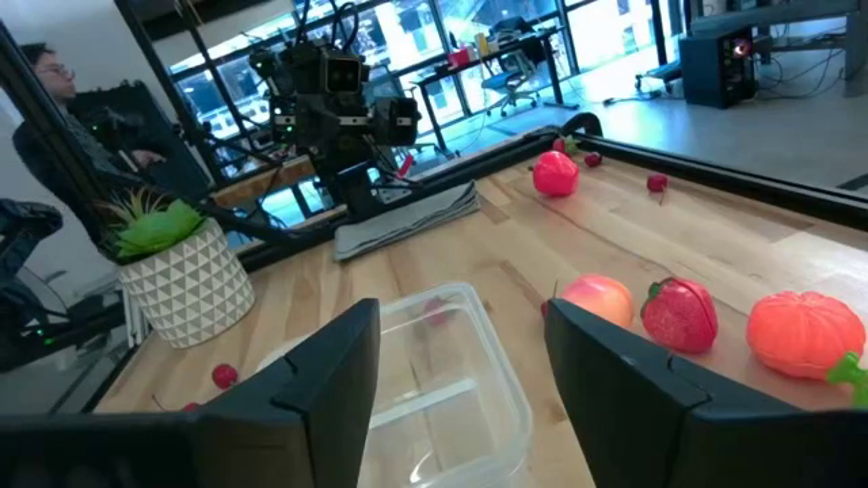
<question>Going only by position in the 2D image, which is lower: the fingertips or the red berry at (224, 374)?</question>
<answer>the red berry at (224, 374)</answer>
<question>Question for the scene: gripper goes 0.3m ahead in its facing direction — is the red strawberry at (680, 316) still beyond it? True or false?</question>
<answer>false</answer>
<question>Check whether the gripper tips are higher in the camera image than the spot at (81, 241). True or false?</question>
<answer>false</answer>
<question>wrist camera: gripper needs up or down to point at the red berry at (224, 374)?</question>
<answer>down</answer>
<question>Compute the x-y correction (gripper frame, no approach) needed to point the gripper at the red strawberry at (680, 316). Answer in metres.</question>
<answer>0.147m right, then 0.086m down</answer>
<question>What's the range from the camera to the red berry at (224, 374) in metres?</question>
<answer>about 0.439m</answer>
